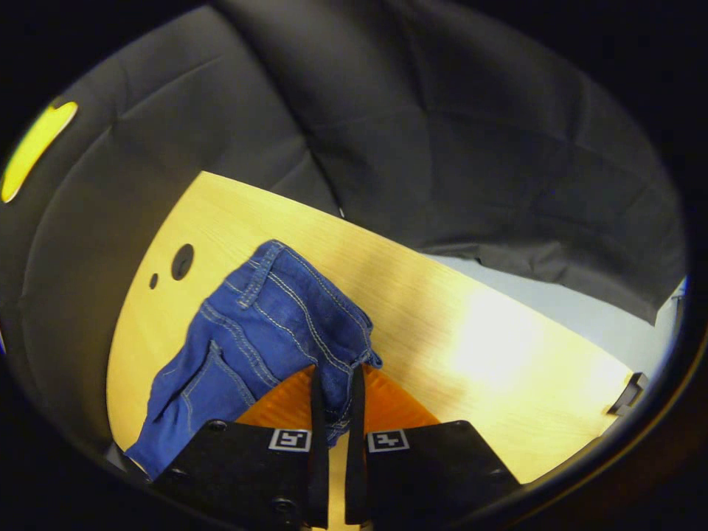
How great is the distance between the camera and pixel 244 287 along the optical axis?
6.58 inches

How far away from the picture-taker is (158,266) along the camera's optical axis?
0.256 m

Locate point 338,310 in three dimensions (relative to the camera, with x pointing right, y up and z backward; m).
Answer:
(-0.010, -0.033, -0.151)

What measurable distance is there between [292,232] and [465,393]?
0.207m

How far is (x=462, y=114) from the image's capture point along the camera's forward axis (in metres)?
0.270

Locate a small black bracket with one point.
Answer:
(627,394)

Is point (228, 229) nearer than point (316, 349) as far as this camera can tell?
No

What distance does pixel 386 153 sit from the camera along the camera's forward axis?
40.8 cm

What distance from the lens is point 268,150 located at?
15.09 inches

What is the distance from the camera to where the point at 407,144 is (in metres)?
0.373

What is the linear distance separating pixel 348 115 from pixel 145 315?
489mm

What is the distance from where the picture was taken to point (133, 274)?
0.884ft

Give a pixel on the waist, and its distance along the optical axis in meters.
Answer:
(319, 307), 0.155 meters

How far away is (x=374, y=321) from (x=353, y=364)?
1.69 inches

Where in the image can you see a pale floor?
(559, 302)

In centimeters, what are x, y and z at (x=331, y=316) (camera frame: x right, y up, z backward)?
(-1.4, -3.8, -15.1)

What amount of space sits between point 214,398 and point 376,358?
132 millimetres

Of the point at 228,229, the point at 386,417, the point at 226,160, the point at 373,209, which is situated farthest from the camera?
the point at 373,209

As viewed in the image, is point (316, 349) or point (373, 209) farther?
point (373, 209)

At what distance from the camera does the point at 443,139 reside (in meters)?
0.335
